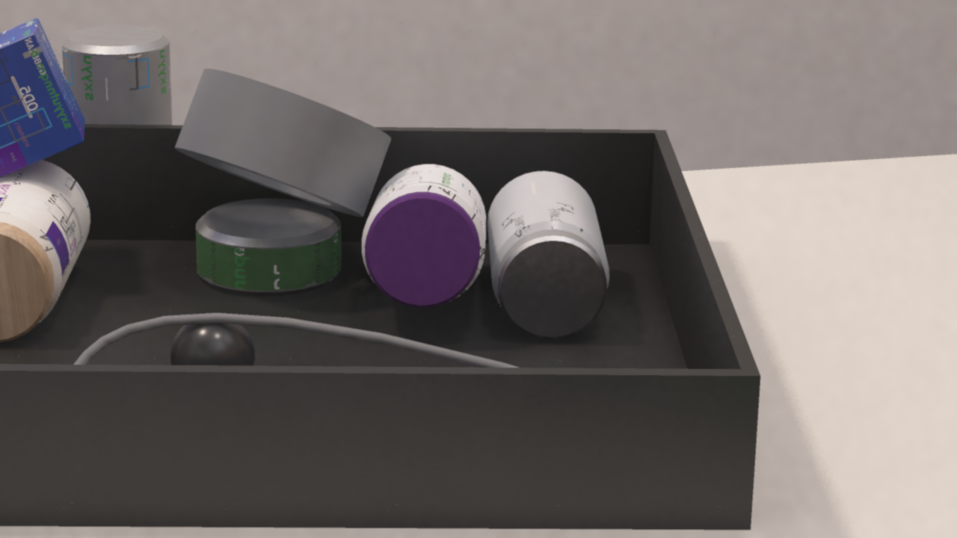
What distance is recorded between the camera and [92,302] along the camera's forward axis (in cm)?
121.7

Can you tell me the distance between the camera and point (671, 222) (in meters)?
1.214

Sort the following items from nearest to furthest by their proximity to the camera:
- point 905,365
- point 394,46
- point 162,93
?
point 905,365
point 162,93
point 394,46

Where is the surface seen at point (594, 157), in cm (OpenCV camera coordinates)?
(7.1, -6.9, 131.2)

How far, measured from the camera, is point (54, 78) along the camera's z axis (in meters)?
1.185

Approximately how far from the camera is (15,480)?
94.7 centimetres

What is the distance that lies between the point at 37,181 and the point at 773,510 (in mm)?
472

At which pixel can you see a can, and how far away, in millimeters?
(268, 246), 1218 millimeters

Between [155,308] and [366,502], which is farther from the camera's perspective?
[155,308]

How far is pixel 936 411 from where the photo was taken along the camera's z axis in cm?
109.5

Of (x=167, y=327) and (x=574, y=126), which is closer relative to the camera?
(x=167, y=327)

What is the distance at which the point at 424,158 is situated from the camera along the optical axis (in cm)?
131.0

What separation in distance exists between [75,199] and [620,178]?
33.1cm

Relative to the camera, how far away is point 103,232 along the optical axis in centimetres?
132.1

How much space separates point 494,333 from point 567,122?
0.672 m

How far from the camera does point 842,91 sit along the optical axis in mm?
1888

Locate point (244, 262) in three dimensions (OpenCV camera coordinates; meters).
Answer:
(-0.134, -0.004, 1.222)

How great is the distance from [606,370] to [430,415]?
0.080 m
